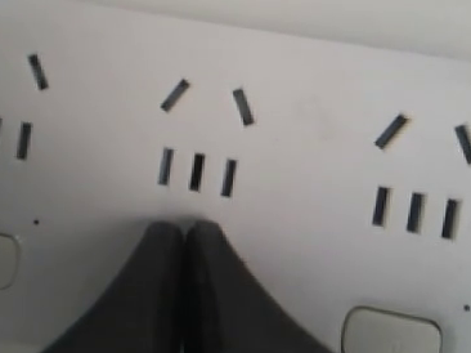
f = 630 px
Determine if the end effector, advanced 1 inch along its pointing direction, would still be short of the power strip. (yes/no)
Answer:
No
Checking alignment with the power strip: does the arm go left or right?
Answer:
left
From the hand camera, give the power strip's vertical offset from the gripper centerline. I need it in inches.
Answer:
1.2 up
